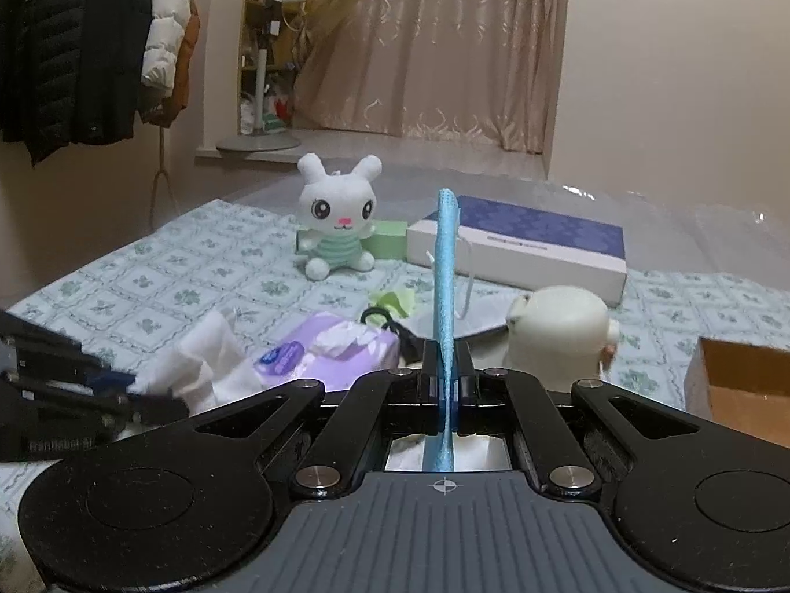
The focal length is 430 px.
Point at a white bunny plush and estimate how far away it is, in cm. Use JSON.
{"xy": [337, 204], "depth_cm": 59.7}
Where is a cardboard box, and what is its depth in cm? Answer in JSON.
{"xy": [758, 392], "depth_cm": 39.7}
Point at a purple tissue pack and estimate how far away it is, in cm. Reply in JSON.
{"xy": [334, 350], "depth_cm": 35.0}
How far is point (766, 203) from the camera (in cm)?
126.3
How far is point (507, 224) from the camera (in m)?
0.757
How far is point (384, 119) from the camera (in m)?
2.184
